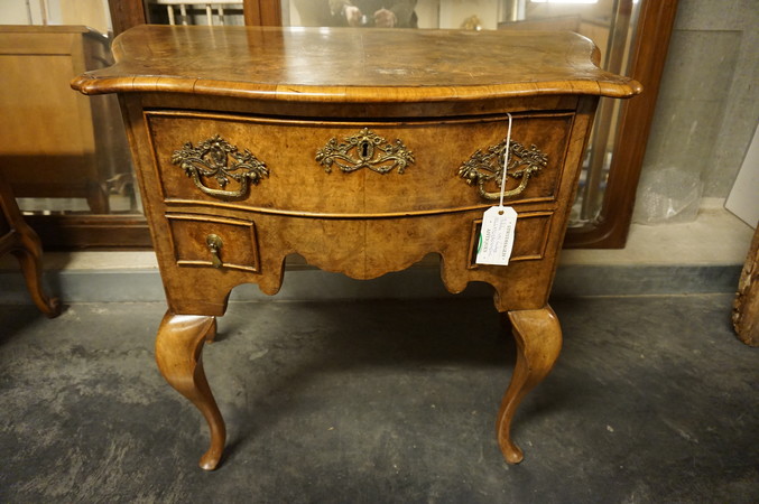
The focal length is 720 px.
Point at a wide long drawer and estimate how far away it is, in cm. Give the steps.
Pixel: (357, 161)
Endpoints: (155, 161), (562, 161)
Span in the image = 562 - 155 = 407 px
True span: about 57.3 cm
Depth = focal length * true span / span in the image = 720 * 57.3 / 407 = 101.4 cm
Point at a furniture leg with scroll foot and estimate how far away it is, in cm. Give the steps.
Pixel: (527, 367)
Endpoints: (503, 457), (546, 305)
Span in the image = sqrt((546 - 503)^2 + (457 - 305)^2) = 158 px
True span: about 26.4 cm
Depth = focal length * true span / span in the image = 720 * 26.4 / 158 = 120.3 cm
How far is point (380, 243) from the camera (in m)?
1.073
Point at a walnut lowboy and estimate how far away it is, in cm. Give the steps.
Pixel: (350, 169)
Endpoints: (139, 169), (579, 160)
Span in the image = sqrt((579 - 139)^2 + (169 - 160)^2) = 440 px
True span: about 63.4 cm
Depth = focal length * true span / span in the image = 720 * 63.4 / 440 = 103.7 cm
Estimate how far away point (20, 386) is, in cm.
149.4
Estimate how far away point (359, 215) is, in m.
1.038
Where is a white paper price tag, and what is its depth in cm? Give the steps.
Pixel: (497, 235)
Endpoints: (490, 263), (503, 206)
Span in the image = sqrt((503 - 490)^2 + (263 - 206)^2) = 58 px
True span: about 8.8 cm
Depth = focal length * true span / span in the image = 720 * 8.8 / 58 = 109.2 cm
